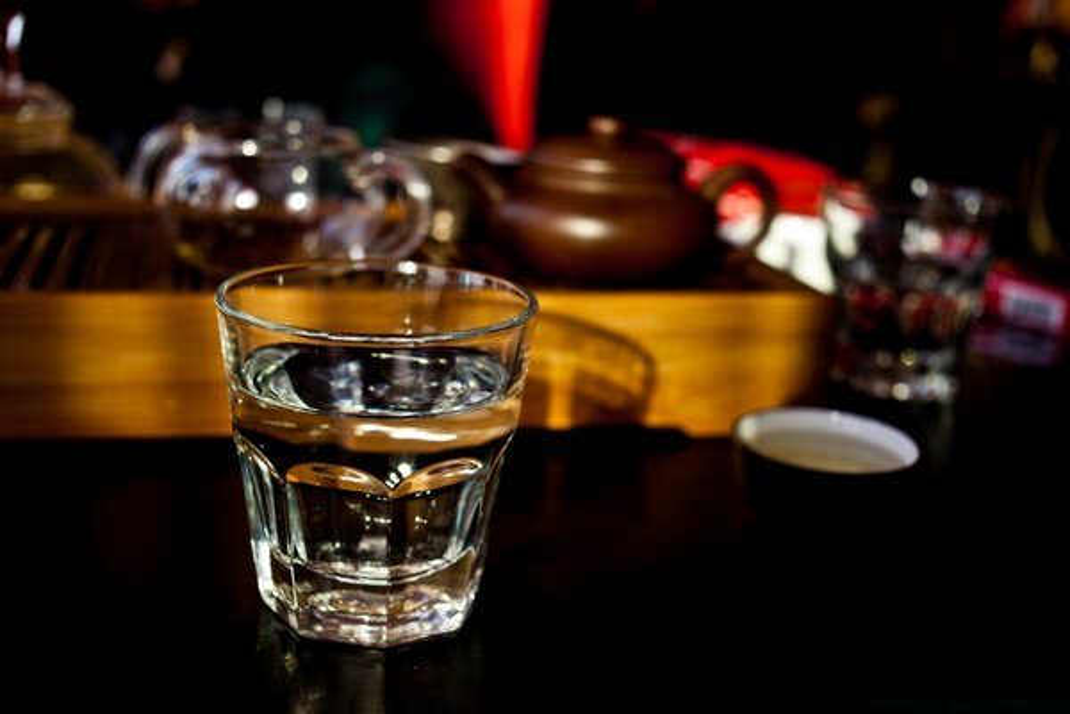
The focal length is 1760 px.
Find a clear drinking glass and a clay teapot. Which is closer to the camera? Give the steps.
Clear drinking glass: pixel (373, 436), depth ≈ 48.8 cm
Clay teapot: pixel (612, 209), depth ≈ 64.5 cm
Depths: 48.8 < 64.5
Answer: clear drinking glass
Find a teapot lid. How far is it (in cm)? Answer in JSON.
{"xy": [609, 154], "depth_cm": 65.1}
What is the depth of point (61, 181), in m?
0.831
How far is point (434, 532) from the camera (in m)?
0.507
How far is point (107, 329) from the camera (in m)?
0.603
